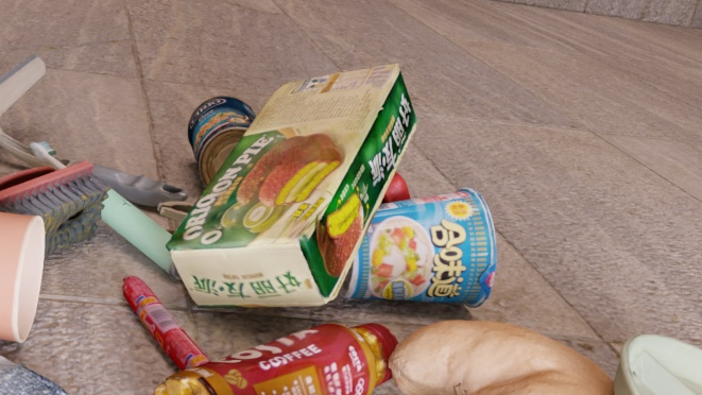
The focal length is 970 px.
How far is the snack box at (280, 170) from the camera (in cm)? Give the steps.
Edges: (396, 64), (224, 306)
Physical span parallel to the image plane ≈ 23.0 cm
Apparent span = √((396 − 224)² + (306 − 64)²) = 297 px
Depth = focal length × physical span / apparent span = 970 × 23.0 / 297 = 75.1 cm
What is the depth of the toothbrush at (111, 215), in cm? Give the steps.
Edges: (29, 146), (172, 261)
Physical span parallel to the image plane ≈ 15.4 cm
Apparent span = √((172 − 29)² + (261 − 146)²) = 184 px
Depth = focal length × physical span / apparent span = 970 × 15.4 / 184 = 81.2 cm
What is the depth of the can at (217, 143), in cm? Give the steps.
Edges: (253, 110), (202, 183)
Physical span parallel to the image plane ≈ 8.8 cm
Apparent span = √((253 − 202)² + (183 − 110)²) = 89 px
Depth = focal length × physical span / apparent span = 970 × 8.8 / 89 = 95.9 cm
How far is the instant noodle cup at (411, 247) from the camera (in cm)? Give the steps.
Edges: (350, 269), (496, 269)
Physical span parallel to the image plane ≈ 11.6 cm
Apparent span = 496 − 350 = 146 px
Depth = focal length × physical span / apparent span = 970 × 11.6 / 146 = 77.1 cm
